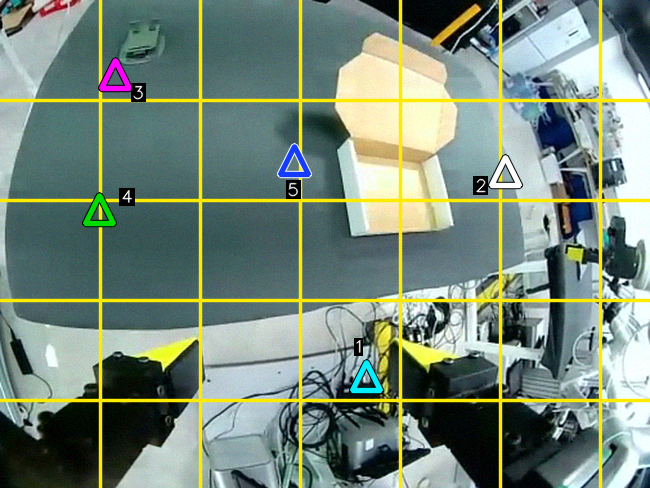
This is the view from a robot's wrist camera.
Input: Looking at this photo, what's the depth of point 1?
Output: 1129 mm
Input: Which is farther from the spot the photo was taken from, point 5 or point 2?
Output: point 2
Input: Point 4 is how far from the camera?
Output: 259 mm
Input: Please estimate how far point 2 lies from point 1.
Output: 1000 mm
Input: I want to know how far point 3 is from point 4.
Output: 236 mm
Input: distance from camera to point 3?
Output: 273 mm
